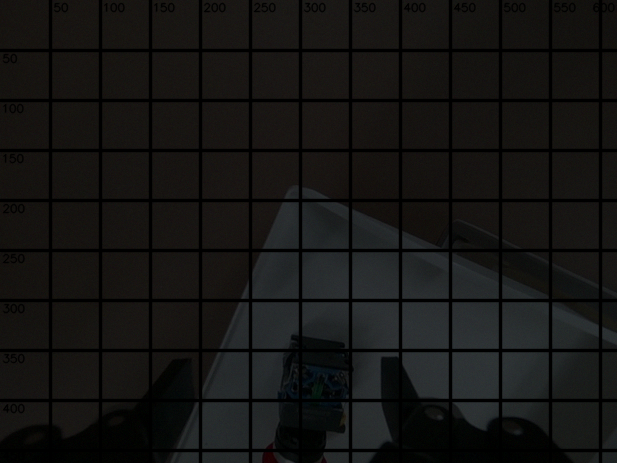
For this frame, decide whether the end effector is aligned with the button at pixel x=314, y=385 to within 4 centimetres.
Yes.
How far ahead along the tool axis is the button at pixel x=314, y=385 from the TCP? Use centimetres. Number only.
2.8
